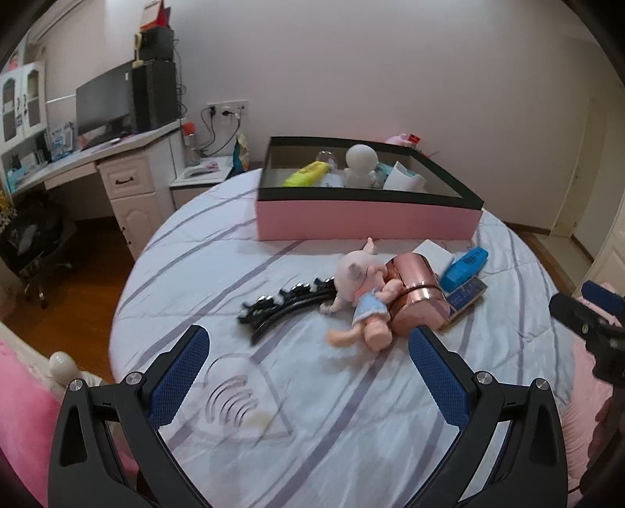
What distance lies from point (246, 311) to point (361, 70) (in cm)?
145.9

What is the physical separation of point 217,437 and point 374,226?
0.24 m

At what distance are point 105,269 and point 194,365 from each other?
5.365 feet

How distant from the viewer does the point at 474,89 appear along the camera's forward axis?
1.05 metres

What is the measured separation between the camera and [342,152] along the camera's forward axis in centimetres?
41.3

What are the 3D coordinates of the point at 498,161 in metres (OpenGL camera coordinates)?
(1.584, 0.796, -1.398)

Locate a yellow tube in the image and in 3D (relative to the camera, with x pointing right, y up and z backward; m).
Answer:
(307,174), at (0.000, 0.097, -0.268)

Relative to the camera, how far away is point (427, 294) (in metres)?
0.15

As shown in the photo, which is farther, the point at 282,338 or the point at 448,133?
the point at 448,133

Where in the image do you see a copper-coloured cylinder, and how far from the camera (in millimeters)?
[418,291], 151 millimeters

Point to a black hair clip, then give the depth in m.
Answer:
[287, 306], 0.176 m

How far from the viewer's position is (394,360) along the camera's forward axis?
149mm

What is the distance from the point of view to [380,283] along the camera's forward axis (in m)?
0.16

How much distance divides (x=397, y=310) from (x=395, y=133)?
4.920 feet

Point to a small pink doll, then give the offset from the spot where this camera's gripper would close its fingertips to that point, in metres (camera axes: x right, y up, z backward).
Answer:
[361,301], offset (0.037, 0.006, -0.027)

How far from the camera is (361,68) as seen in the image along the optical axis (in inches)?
40.86

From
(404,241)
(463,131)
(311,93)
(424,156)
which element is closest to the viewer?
(404,241)

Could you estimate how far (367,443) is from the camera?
0.342ft

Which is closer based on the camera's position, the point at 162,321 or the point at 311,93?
the point at 162,321

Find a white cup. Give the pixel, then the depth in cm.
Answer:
(402, 181), 29.1 cm

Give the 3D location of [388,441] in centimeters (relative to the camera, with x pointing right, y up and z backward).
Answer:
(4.8, -10.7, -10.4)

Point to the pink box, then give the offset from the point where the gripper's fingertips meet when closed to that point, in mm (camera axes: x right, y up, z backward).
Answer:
(363, 219), offset (60, 75, -115)

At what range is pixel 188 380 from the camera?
8.1 cm
